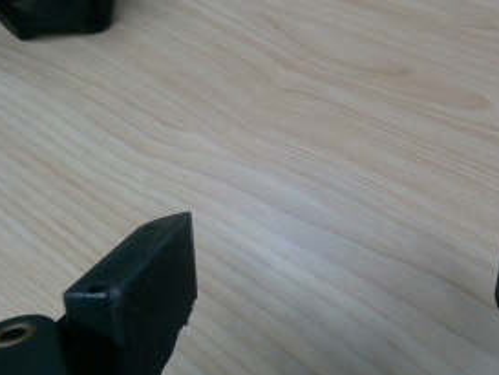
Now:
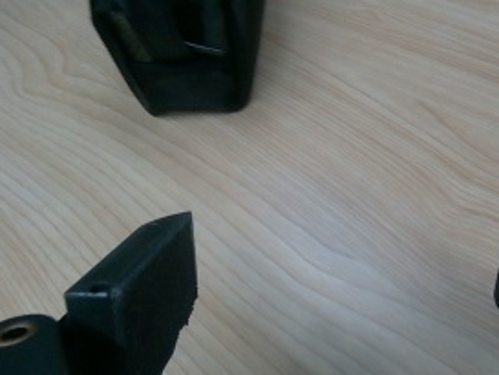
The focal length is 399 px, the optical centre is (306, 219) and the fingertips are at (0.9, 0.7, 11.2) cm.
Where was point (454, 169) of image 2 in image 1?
[280, 61]
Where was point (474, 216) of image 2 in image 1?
[290, 93]
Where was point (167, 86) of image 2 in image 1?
[29, 8]
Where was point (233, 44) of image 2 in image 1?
out of view
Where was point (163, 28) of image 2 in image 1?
out of view
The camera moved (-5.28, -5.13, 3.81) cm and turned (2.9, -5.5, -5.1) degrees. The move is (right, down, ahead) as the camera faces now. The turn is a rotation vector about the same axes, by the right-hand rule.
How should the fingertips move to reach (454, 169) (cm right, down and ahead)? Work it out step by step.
Same point in image 1: (280, 61)
Lens distortion: small
Corrected for the turn = (280, 61) rotated by (-2.9, 5.5, 5.1) degrees = (331, 84)
Shift in x = 331 − 454 = -123 px
Pixels from centre = 331 − 306 = 25 px
Depth = (focal length × move right − pixels from centre × move ahead) ÷ shift = (399 × (-5.28) − 25 × 3.81) ÷ (-123) = (-2106.72 − 95.25) ÷ (-123) = -2201.97 ÷ (-123) = 17.9 cm
Right of the camera = (x − centre x) × depth ÷ focal length = (454 − 306) × 17.9 ÷ 399 = 6.6 cm
Down from the camera = (y − centre y) × depth ÷ focal length = (169 − 219) × 17.9 ÷ 399 = -2.2 cm
Offset = (right, down, depth) − fingertips = (6.6, -2.2, 17.9) − (0.9, 0.7, 11.2) = (5.7, -2.9, 6.7) cm
Between the fingers? no
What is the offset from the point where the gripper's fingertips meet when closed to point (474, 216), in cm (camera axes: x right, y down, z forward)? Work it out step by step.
Same point in image 1: (290, 93)
Lens distortion: small
Corrected for the turn = (290, 93) rotated by (-2.9, 5.5, 5.1) degrees = (338, 115)
Shift in x = 338 − 474 = -136 px
Pixels from centre = 338 − 306 = 32 px
Depth = (focal length × move right − pixels from centre × move ahead) ÷ shift = (399 × (-5.28) − 32 × 3.81) ÷ (-136) = (-2106.72 − 121.92) ÷ (-136) = -2228.64 ÷ (-136) = 16.4 cm
Right of the camera = (x − centre x) × depth ÷ focal length = (474 − 306) × 16.4 ÷ 399 = 6.9 cm
Down from the camera = (y − centre y) × depth ÷ focal length = (216 − 219) × 16.4 ÷ 399 = -0.1 cm
Offset = (right, down, depth) − fingertips = (6.9, -0.1, 16.4) − (0.9, 0.7, 11.2) = (6.0, -0.8, 5.2) cm
Between the fingers? no
